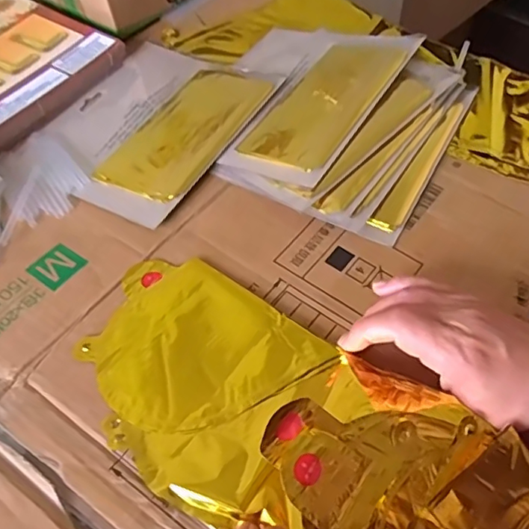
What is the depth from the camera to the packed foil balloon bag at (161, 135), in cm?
46.2
